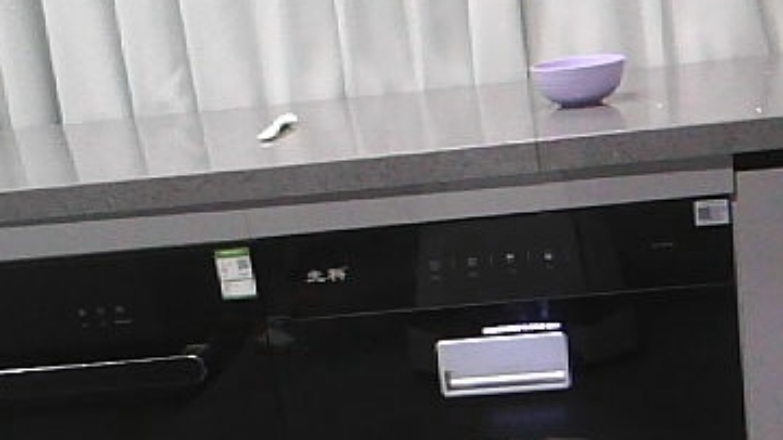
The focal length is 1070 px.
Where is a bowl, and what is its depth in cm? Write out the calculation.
Pixel: (573, 81)
Edges: (536, 86), (622, 75)
Apparent size = sqrt((622 - 536)^2 + (86 - 75)^2) = 87 px
Actual size ≈ 11.6 cm
Depth = focal length * actual size / apparent size = 1070 * 11.6 / 87 = 142.7 cm
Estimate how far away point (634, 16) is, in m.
1.831
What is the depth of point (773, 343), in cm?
130.5
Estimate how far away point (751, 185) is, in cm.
124.9
